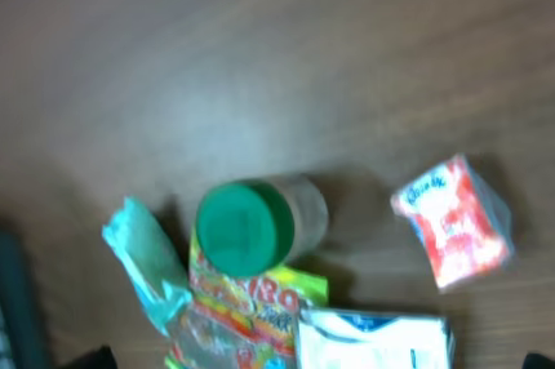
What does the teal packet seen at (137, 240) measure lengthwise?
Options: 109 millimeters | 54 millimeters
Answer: 109 millimeters
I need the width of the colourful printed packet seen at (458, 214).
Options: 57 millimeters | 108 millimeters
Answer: 57 millimeters
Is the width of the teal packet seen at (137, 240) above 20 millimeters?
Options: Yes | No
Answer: Yes
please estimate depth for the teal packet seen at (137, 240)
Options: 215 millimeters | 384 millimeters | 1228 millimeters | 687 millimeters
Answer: 384 millimeters
